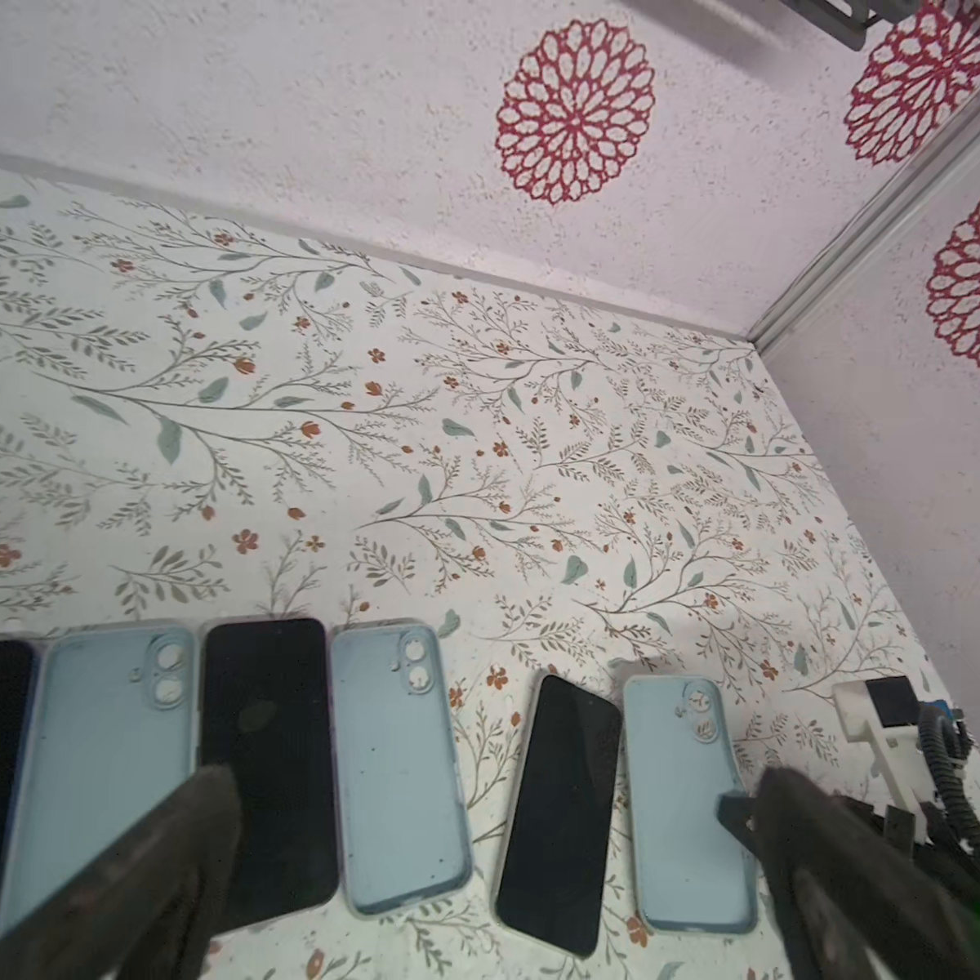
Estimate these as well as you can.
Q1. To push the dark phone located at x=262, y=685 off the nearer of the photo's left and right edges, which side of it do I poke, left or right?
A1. Right.

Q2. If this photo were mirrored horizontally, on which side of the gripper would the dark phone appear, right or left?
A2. Right.

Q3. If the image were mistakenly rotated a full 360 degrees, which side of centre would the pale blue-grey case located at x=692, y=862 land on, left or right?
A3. Right.

